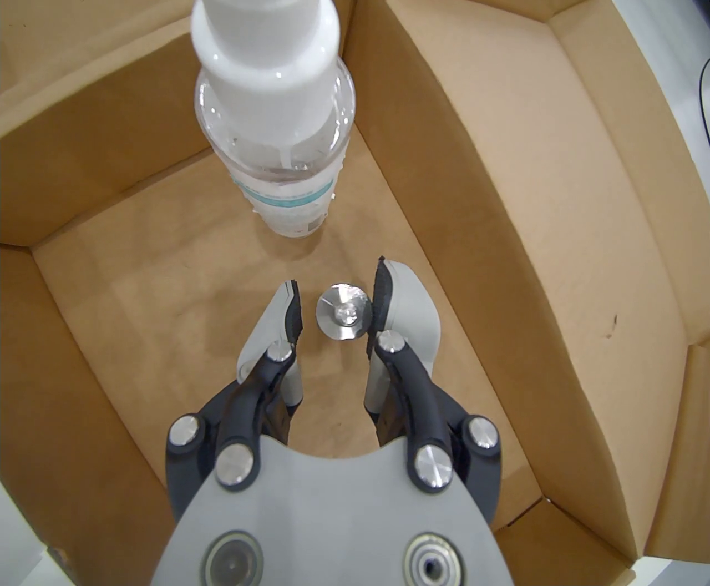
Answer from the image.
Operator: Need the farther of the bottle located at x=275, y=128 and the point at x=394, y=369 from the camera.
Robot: Farther: the point at x=394, y=369
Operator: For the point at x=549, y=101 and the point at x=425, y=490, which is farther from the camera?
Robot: Looks like the point at x=549, y=101.
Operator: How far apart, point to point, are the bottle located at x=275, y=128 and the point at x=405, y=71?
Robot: Around 8.7cm.
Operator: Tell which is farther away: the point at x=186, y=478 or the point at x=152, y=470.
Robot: The point at x=152, y=470.
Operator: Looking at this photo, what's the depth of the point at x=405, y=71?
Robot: About 10.7cm.
